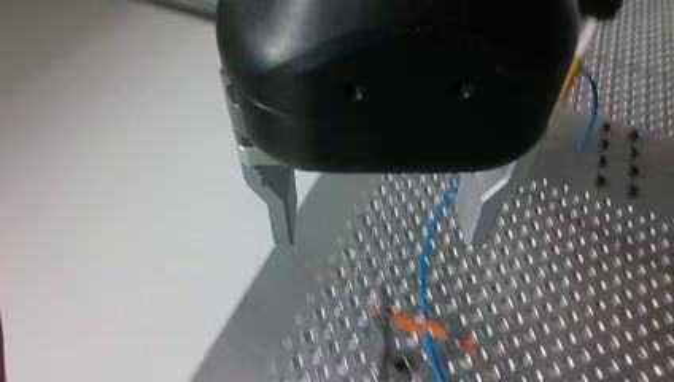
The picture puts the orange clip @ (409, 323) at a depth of 36.9 cm.
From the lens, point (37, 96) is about 55.7 cm away.
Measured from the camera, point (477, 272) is 40.4 cm away.
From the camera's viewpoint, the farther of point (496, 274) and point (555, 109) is point (555, 109).
